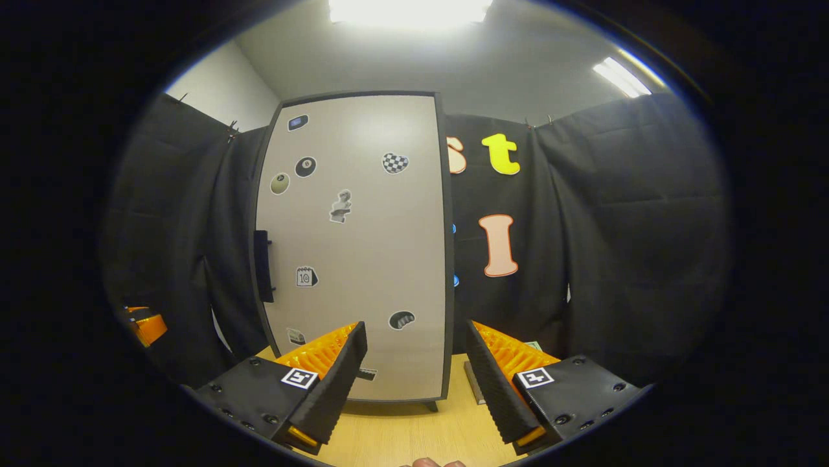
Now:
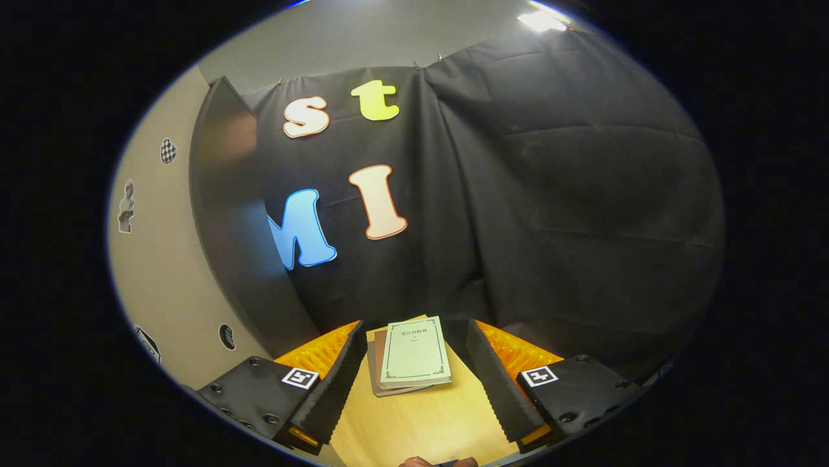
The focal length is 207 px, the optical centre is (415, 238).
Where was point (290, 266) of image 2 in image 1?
hidden
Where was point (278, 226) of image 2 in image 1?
hidden
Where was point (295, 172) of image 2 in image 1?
hidden
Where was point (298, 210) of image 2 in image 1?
hidden
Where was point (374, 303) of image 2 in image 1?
hidden
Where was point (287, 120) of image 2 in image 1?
hidden
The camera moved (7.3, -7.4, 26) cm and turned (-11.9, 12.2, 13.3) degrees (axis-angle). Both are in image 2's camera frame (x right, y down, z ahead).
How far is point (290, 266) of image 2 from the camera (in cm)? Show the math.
In image 1: hidden, so can't triangulate
Depth by eye ≈ 64.3 cm
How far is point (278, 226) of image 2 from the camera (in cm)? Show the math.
In image 1: hidden, so can't triangulate
Depth by eye ≈ 61.4 cm
